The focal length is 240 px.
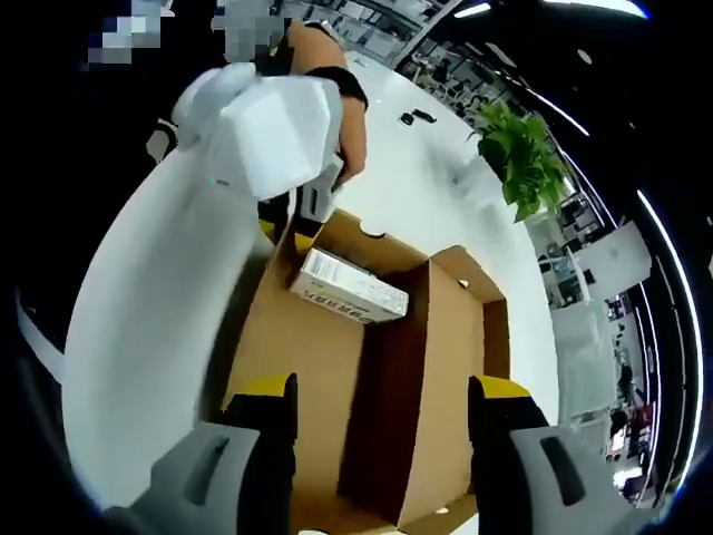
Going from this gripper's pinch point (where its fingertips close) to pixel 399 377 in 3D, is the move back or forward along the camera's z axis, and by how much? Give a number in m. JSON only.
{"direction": "forward", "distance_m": 0.092}

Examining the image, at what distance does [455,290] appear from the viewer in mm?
285

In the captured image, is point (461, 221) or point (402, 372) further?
point (461, 221)

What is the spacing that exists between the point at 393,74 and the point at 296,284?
151.4 cm

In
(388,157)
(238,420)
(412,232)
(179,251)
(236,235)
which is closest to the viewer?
(238,420)

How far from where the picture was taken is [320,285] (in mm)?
223

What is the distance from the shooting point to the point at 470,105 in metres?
3.995

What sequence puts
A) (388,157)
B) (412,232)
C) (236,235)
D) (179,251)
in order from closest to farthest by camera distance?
1. (179,251)
2. (236,235)
3. (412,232)
4. (388,157)

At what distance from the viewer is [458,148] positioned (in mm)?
855

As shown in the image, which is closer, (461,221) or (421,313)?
(421,313)

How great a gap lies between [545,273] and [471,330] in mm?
3631

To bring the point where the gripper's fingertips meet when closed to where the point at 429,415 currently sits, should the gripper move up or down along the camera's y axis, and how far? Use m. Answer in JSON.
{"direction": "down", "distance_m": 0.079}

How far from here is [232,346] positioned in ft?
0.655

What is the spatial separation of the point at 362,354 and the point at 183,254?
24.3 centimetres

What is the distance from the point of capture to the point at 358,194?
387mm

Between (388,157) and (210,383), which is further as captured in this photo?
(388,157)

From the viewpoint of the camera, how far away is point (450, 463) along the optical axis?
0.611ft

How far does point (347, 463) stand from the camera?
19.7 centimetres

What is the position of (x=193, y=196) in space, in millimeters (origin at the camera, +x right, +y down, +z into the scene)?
(-230, -98, 229)

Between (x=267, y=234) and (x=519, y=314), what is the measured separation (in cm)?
61.5

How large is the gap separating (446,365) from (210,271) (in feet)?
0.900

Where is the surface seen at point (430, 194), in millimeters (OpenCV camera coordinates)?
(139, -182, 520)

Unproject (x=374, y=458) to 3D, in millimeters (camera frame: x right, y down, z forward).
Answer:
(4, 186, 181)

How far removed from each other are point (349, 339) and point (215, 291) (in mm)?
163

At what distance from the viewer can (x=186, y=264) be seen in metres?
0.200

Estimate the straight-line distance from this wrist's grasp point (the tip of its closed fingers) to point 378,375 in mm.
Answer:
130

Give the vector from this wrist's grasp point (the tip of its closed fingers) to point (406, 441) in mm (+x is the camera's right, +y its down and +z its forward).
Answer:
(20, 97, 43)
